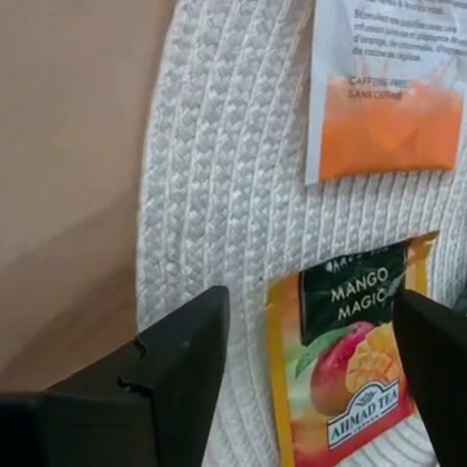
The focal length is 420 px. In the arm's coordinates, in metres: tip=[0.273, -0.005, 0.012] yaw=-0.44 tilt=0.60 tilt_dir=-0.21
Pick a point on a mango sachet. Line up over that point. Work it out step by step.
Mango sachet: at (349, 357)
Spot straight below the gripper: (287, 294)
Offset right in the image ≈ 0.025 m
Offset up in the image ≈ -0.028 m
Image right, in the arm's axes = (cos(yaw), sin(yaw)) = (cos(-0.44), sin(-0.44)) = (0.905, -0.426)
Image up, in the arm's axes = (-sin(yaw), cos(yaw)) = (0.426, 0.905)
Move = offset right * image right + offset up * image up = 0.025 * (0.905, -0.426) + (-0.028) * (0.426, 0.905) = (0.011, -0.036) m
Goal = tip + move = (0.273, -0.005) + (0.011, -0.036) = (0.284, -0.041) m
Length of the move = sqrt(0.011^2 + (-0.036)^2) = 0.038 m
Lined up before moving (within 0.02 m)? 0.038 >= 0.02, so no
